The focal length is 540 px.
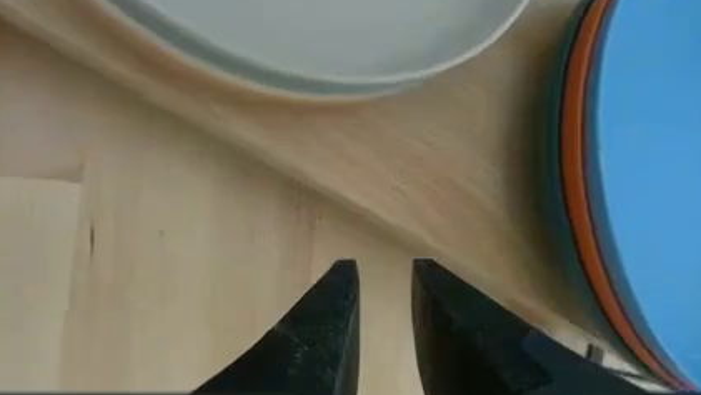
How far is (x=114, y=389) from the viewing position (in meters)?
0.190

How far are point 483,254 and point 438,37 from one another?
89mm

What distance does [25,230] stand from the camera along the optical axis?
0.181m

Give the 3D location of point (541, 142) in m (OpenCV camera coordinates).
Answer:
(0.080, -0.023, 0.225)

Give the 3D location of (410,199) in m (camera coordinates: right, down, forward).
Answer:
(0.023, 0.001, 0.208)

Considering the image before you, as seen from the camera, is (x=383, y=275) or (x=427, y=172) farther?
(x=383, y=275)

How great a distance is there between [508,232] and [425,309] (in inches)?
5.83

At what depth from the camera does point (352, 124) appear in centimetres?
19.8

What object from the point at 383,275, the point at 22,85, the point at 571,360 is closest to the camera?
the point at 571,360

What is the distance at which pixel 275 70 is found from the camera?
0.497 feet

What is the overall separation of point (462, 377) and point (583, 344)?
259 mm

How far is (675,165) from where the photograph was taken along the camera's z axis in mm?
243

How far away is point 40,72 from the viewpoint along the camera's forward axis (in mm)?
188

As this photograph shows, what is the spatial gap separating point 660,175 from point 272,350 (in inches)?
8.82

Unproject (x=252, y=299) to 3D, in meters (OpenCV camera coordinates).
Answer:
(-0.040, 0.041, 0.217)

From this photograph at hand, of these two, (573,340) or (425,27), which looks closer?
(425,27)

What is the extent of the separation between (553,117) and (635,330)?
84 mm

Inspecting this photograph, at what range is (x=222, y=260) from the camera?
21.3 centimetres

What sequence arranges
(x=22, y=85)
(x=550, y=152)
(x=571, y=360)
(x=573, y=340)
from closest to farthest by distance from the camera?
(x=571, y=360), (x=22, y=85), (x=550, y=152), (x=573, y=340)

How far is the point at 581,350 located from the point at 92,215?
0.856 feet

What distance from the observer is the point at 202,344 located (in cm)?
20.7

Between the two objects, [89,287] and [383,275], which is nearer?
[89,287]

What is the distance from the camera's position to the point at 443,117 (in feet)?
0.715
